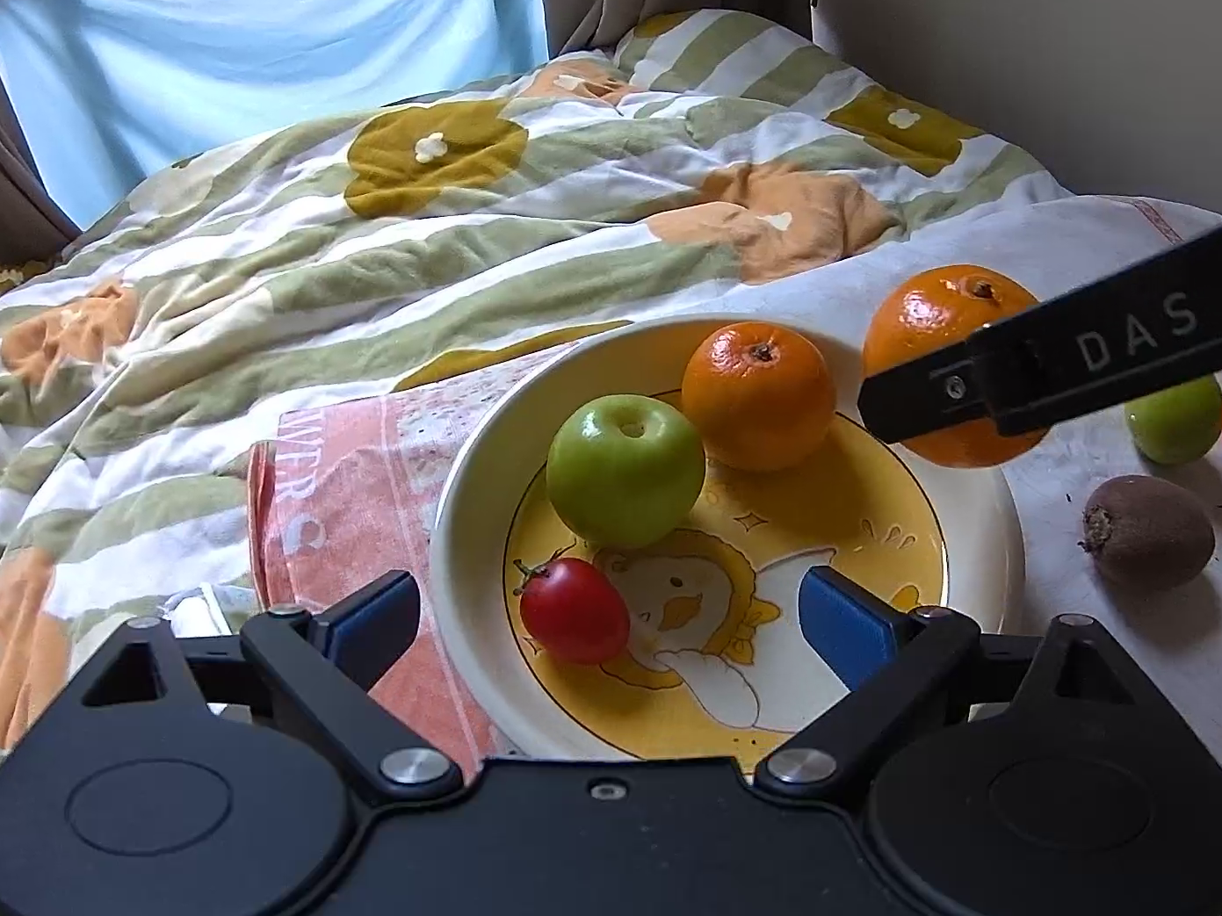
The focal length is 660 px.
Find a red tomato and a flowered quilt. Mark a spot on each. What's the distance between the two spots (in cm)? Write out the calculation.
Red tomato: at (575, 609), depth ≈ 19.4 cm
Flowered quilt: at (444, 234), depth ≈ 71.3 cm
Difference in the image plane ≈ 33.1 cm
Depth difference = 71.3 - 19.4 = 51.9 cm
Total distance = √(difference in the image plane² + depth difference²) = √(33.1² + 51.9²) = 61.6 cm
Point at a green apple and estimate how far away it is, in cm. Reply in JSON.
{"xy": [625, 471], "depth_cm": 20.3}
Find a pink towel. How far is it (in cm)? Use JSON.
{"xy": [338, 462], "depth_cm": 27.9}
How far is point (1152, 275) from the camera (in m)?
0.070
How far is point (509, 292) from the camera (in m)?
0.640
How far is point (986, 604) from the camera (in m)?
0.182
